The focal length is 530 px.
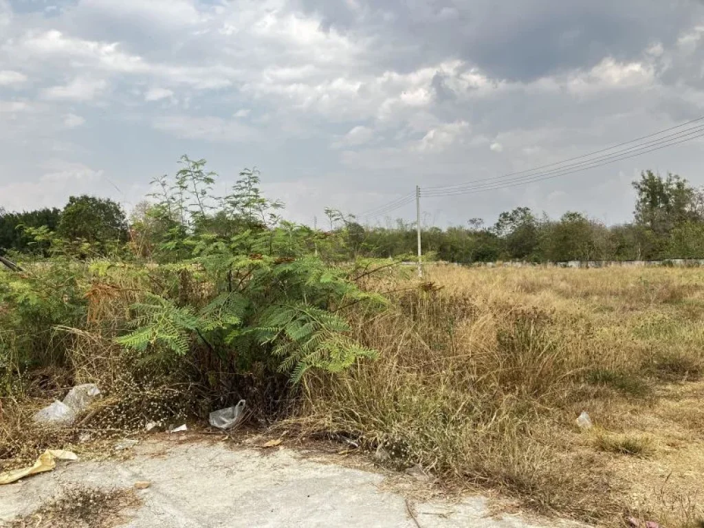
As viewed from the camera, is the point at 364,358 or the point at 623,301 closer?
the point at 364,358

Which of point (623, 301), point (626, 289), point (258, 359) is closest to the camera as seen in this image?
point (258, 359)

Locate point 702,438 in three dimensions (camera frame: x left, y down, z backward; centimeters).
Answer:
(-257, 128, -389)

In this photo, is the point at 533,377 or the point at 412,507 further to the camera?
the point at 533,377

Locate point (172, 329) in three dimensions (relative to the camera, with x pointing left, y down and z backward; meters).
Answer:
(1.16, 0.43, -3.45)

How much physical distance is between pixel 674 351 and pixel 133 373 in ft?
18.8

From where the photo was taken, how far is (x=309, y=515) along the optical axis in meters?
2.60

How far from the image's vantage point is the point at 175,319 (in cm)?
354

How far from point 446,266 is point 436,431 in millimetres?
16079

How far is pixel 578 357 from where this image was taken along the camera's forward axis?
5328 millimetres

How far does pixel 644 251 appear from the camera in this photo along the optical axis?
3603 centimetres

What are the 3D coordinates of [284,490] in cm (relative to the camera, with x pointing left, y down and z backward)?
(37, 123, -290)

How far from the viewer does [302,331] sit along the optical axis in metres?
3.51

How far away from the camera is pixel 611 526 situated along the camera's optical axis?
8.04 feet

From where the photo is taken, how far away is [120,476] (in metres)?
3.14

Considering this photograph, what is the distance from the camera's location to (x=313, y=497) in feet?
9.19

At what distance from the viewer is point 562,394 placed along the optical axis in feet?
15.1

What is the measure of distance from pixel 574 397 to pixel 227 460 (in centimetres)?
307

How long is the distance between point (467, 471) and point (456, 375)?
1306 mm

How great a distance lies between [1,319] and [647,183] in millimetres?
49140

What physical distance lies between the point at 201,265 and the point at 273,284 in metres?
0.57

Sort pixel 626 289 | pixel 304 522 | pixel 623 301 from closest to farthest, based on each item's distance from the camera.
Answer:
pixel 304 522
pixel 623 301
pixel 626 289
